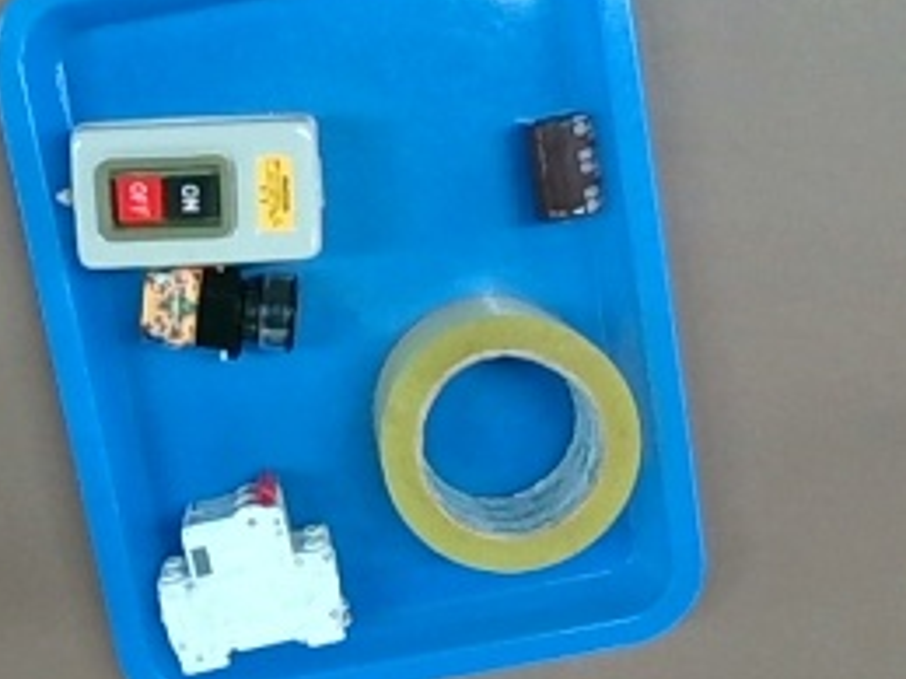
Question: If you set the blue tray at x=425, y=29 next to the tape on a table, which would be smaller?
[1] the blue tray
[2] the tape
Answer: [2] the tape

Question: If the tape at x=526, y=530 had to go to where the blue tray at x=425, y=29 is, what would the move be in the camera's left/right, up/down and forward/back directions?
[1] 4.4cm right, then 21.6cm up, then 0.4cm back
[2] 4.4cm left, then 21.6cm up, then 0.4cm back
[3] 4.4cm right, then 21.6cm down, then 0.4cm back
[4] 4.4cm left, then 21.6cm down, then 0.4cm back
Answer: [2] 4.4cm left, then 21.6cm up, then 0.4cm back

